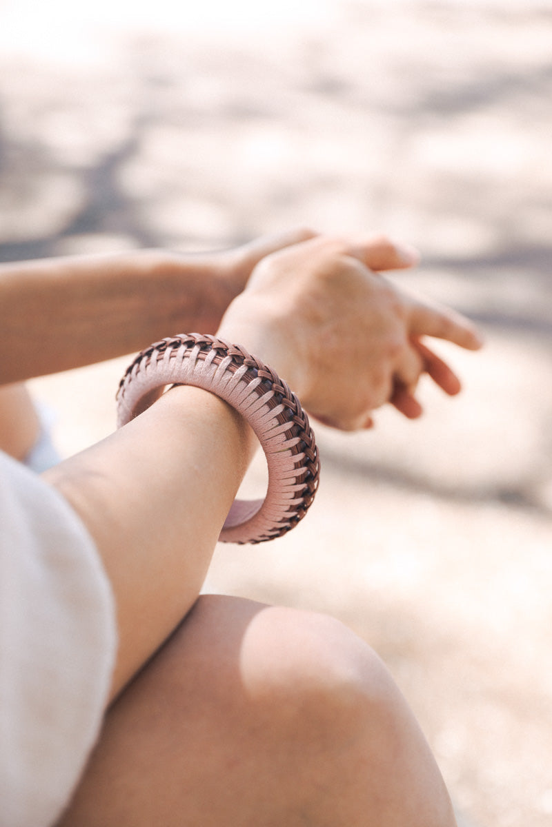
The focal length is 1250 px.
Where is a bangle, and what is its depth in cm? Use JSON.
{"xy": [257, 411], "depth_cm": 46.2}
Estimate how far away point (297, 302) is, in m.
0.61
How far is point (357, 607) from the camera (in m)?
0.68
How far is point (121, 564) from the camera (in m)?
0.39
